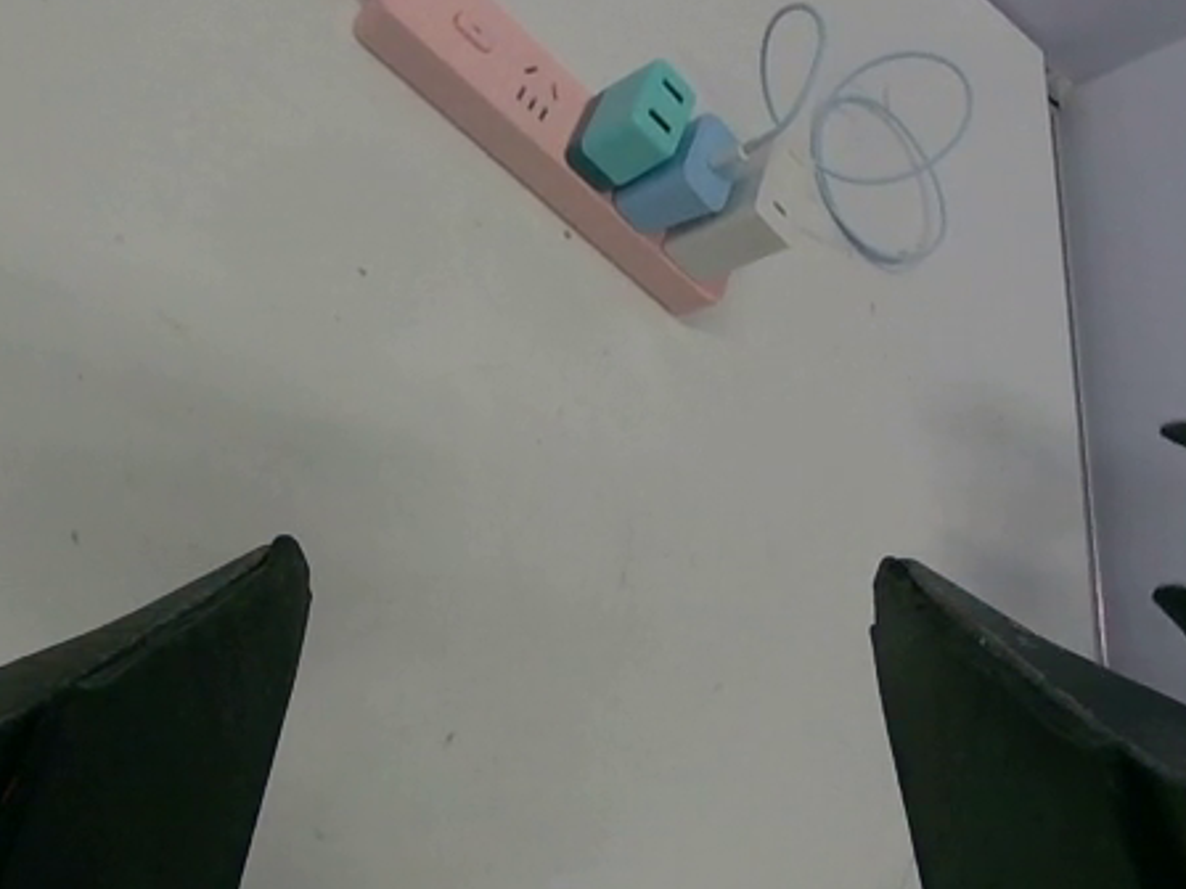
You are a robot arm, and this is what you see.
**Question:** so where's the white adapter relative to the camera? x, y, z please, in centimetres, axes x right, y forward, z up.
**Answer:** (5.4, 43.6, 9.7)

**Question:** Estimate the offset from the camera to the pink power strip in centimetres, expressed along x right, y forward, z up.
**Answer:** (-7.8, 40.4, 16.8)

